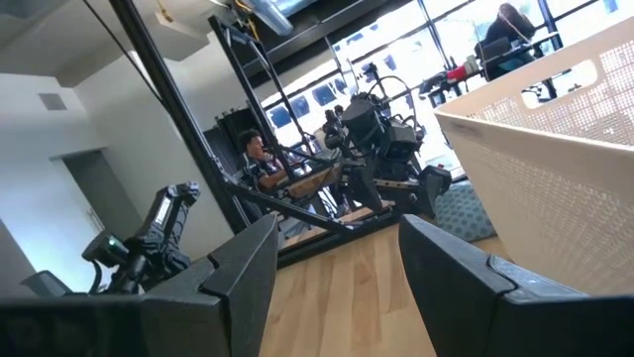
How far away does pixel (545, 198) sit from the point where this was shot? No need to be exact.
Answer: 21 cm.
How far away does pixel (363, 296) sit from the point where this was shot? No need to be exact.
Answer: 50 cm.
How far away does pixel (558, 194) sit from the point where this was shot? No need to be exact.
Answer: 19 cm.
